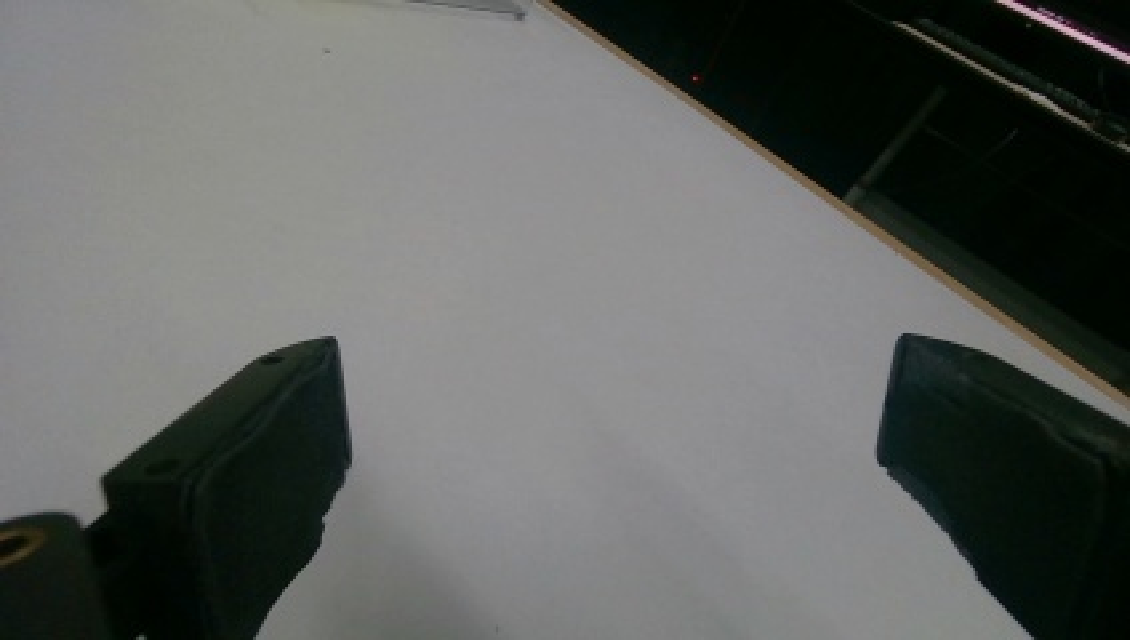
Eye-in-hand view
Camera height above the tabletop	13 centimetres
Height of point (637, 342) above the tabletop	0 centimetres
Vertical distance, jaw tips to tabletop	6 centimetres
